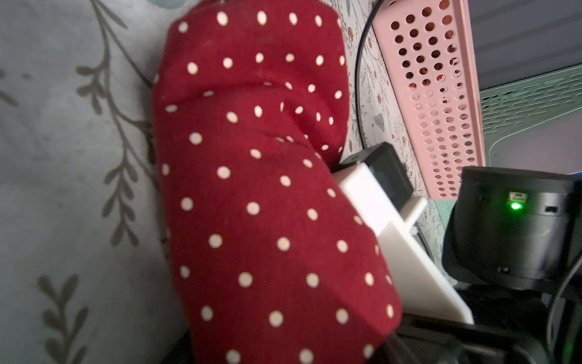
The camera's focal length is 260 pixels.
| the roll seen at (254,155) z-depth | 7.8 centimeters |
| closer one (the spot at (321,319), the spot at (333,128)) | The spot at (321,319) |
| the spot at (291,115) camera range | 9.7 centimeters |
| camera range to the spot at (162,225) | 8.9 centimeters |
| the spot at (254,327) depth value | 6.6 centimeters |
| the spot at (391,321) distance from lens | 7.4 centimeters |
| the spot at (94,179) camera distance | 7.5 centimeters |
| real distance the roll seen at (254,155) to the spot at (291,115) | 2.7 centimeters |
